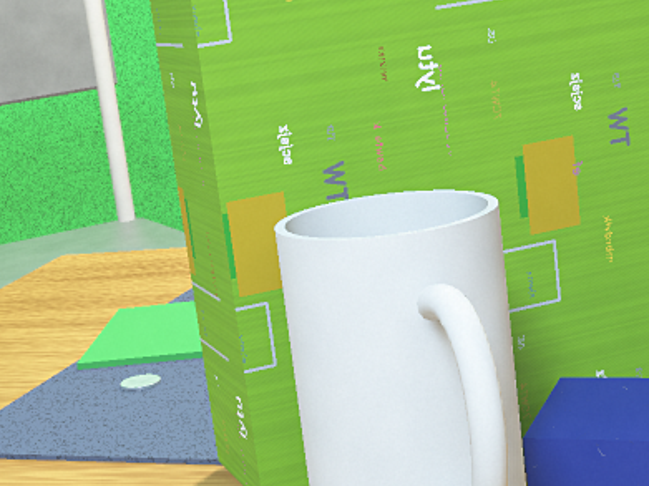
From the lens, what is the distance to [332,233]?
45.3cm

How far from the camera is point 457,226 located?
0.396 metres

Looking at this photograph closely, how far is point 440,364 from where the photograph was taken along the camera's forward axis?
0.400m

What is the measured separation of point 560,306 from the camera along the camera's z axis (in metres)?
0.518

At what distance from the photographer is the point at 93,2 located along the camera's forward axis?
2096 mm

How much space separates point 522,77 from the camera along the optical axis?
497 mm

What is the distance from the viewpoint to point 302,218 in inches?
17.44

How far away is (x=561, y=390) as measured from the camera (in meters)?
0.498

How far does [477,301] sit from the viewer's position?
404 mm
